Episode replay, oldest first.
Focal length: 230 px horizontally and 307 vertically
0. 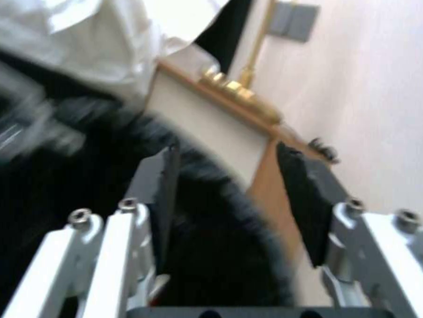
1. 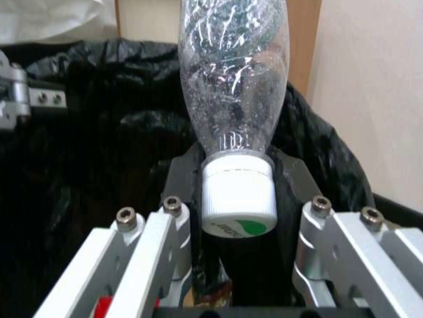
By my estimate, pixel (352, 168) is 15.9cm from the camera.
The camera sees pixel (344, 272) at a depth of 6.8cm.
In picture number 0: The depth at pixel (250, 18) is 88.5cm.
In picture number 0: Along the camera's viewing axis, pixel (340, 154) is 65.8cm out.
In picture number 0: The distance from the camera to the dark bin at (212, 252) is 23.6cm.
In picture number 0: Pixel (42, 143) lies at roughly 16.3cm from the camera.
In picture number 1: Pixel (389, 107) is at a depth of 59.2cm.
